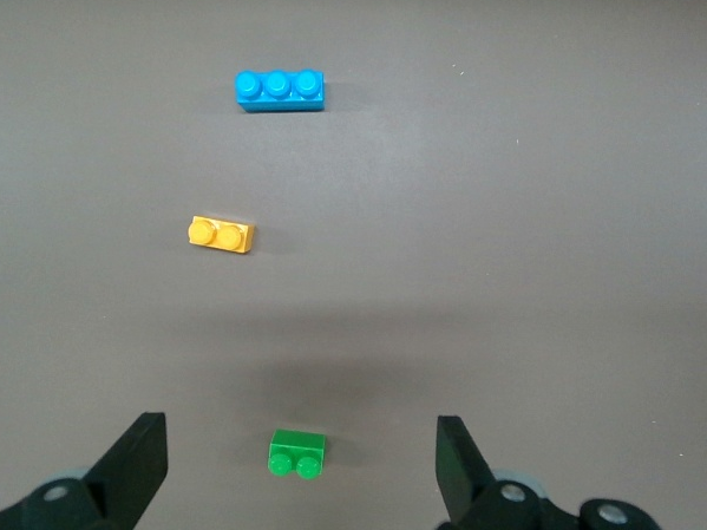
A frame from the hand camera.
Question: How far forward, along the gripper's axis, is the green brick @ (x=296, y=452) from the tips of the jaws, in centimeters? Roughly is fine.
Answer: 34 centimeters

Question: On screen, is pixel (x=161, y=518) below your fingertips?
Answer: Yes

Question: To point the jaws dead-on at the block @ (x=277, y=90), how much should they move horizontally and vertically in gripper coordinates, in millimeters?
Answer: 48 millimeters left, 204 millimeters up

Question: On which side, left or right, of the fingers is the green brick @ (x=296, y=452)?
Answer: Left

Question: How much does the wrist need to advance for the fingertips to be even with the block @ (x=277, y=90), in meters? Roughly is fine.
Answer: 0.33 meters

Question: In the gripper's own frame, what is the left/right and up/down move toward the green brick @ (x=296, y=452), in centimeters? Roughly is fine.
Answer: 3 centimeters left, 20 centimeters down

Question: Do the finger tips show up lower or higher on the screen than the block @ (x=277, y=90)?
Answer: Lower

